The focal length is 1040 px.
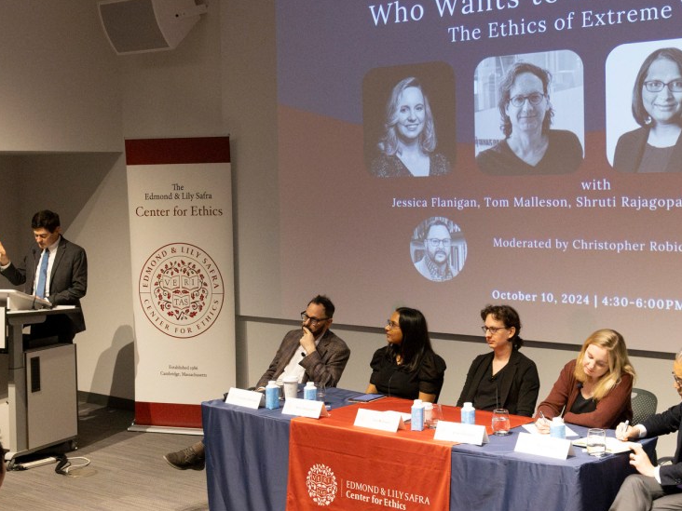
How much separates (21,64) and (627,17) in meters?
4.61

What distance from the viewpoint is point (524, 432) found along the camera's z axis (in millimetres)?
4069

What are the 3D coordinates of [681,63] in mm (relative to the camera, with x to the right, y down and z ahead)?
(1688, -951, 4998)

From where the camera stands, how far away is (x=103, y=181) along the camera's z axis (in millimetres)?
8376

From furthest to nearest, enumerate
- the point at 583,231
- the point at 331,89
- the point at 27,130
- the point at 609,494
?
the point at 27,130, the point at 331,89, the point at 583,231, the point at 609,494

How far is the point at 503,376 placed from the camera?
4.87 metres

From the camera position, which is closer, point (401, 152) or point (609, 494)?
point (609, 494)

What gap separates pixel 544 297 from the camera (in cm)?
560

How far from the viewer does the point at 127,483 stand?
6181mm

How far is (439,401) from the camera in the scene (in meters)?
6.03

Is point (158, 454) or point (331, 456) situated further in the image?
point (158, 454)

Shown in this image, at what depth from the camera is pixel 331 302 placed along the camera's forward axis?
5.58 meters

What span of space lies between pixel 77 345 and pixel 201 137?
2.28m

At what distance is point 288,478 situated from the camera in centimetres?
468

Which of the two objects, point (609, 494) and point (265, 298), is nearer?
point (609, 494)

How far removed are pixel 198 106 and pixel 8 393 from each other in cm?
240

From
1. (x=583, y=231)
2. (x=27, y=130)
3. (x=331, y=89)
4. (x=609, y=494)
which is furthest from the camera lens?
(x=27, y=130)

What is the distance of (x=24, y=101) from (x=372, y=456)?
15.4 ft

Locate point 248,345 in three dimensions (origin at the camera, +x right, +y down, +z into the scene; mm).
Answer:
(-640, 627, 7387)

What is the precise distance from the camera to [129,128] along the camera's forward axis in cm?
826

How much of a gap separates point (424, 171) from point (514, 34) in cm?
99

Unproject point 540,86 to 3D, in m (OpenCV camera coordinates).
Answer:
(1.08, -0.92, 5.52)

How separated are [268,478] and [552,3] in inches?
112
